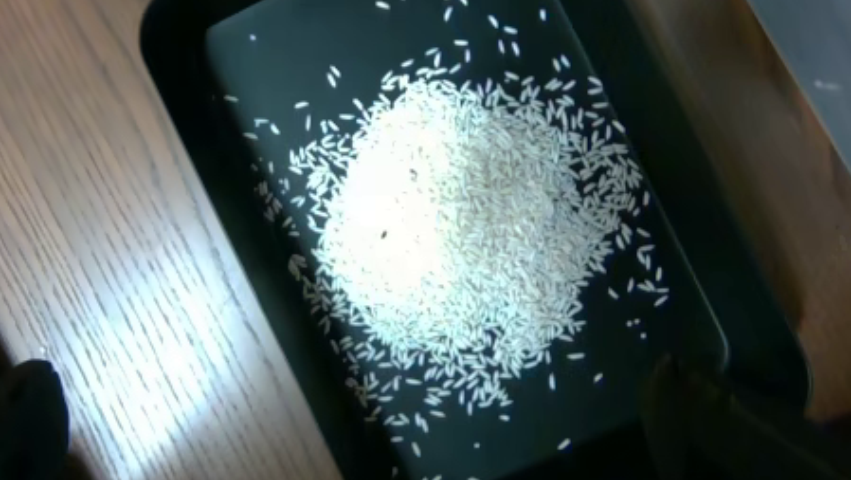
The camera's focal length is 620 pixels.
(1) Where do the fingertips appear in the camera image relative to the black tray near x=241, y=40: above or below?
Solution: below
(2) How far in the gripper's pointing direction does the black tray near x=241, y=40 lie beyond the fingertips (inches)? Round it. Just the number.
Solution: 9
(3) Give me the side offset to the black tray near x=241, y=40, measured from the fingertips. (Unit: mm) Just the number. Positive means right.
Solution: -50
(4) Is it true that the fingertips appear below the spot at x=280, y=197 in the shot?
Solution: yes
